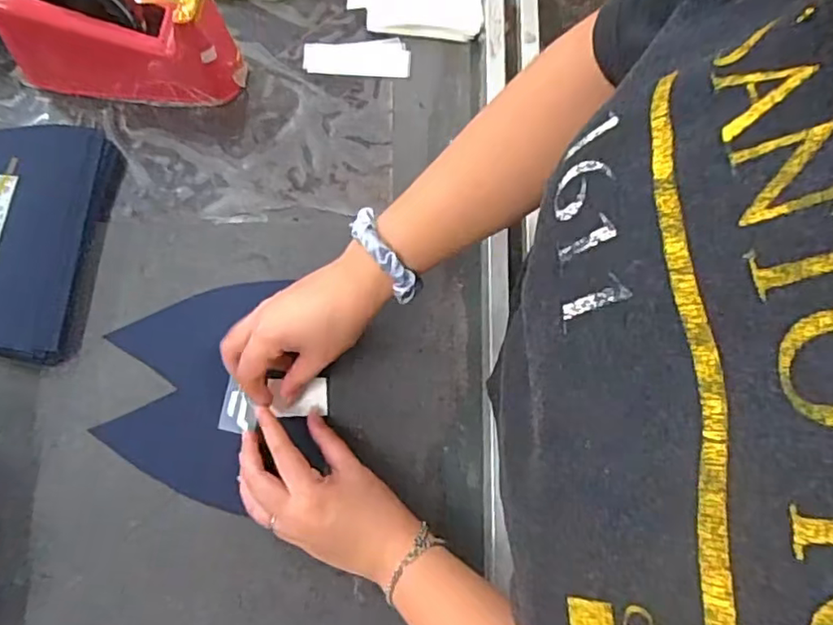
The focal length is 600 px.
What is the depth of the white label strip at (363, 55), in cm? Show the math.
Opposite edges: (303, 54), (411, 58)
Actual size ≈ 10.5 cm
Size in pixels = √((411 − 303)² + (58 − 54)²) = 108 px
Depth = focal length × actual size ÷ size in pixels = 600 × 10.5 ÷ 108 = 58.3 cm
